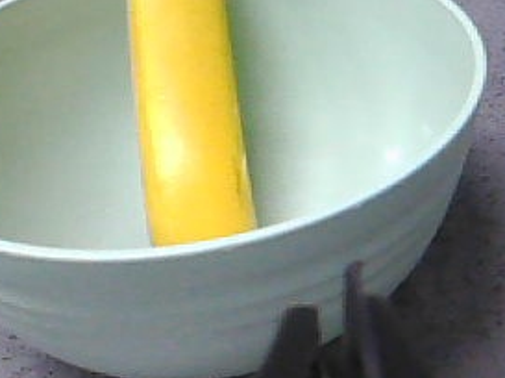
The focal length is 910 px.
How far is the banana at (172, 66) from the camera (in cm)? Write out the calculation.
True size ≈ 3.9 cm
Endpoints: (131, 72), (234, 58)
Size in the image = √((234 − 131)² + (72 − 58)²) = 104 px
Depth = focal length × true size ÷ size in the image = 910 × 3.9 ÷ 104 = 34.1 cm
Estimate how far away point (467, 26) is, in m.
0.312
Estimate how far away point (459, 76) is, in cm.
31.1
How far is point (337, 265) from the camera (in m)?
0.246
